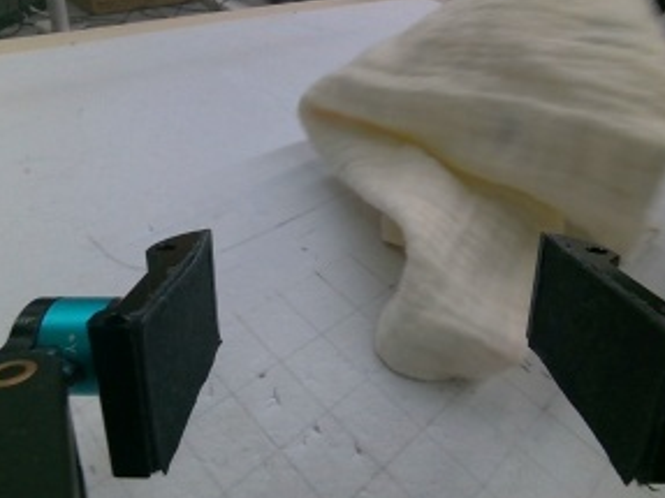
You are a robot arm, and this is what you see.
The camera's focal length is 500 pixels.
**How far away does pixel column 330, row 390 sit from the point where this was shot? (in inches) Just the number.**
6.6

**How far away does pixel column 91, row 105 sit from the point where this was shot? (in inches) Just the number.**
11.1

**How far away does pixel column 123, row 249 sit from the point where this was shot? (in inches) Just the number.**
7.9

